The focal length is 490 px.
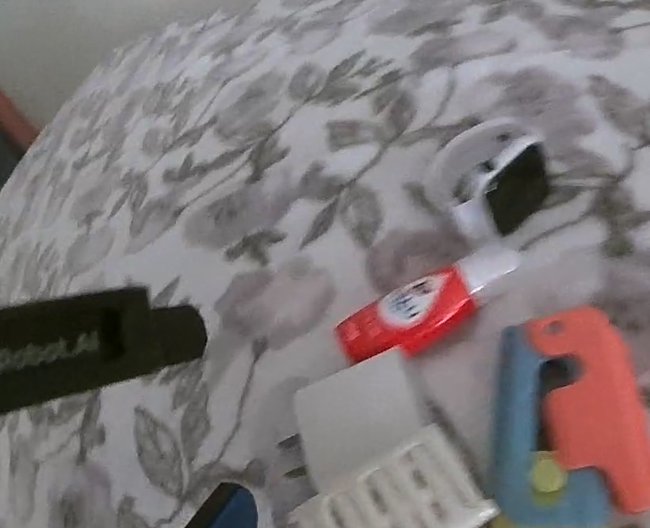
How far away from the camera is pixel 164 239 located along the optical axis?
1.005ft

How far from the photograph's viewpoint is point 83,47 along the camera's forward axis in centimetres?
78.5

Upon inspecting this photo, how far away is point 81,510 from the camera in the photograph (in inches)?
8.94

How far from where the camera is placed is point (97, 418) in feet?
0.832

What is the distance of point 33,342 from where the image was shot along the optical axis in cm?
8.6

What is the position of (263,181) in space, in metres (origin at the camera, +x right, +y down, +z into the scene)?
(-0.038, -0.049, 0.287)

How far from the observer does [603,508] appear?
11.1 centimetres

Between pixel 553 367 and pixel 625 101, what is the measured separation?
15.6 centimetres

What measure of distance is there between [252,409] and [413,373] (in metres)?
0.074

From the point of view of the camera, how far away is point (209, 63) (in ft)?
1.465

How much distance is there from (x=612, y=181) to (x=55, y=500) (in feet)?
1.137

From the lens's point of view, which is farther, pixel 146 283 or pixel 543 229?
pixel 146 283

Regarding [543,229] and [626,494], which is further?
[543,229]

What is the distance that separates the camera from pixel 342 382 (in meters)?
0.164

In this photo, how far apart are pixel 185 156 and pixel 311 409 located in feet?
0.831

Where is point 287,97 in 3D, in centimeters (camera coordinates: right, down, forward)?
(-3.1, -11.7, 33.3)

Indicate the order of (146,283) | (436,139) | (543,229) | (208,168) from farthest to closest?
(208,168)
(146,283)
(436,139)
(543,229)

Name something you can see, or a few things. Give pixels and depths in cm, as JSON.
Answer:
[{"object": "folding toy knife", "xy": [560, 437], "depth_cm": 12.6}, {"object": "red glue tube", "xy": [417, 314], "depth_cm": 17.2}, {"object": "white ribbed block", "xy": [393, 520], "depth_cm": 11.4}, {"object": "pale flat card", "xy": [353, 425], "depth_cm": 15.3}, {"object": "white smartwatch", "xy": [504, 179], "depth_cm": 17.8}]
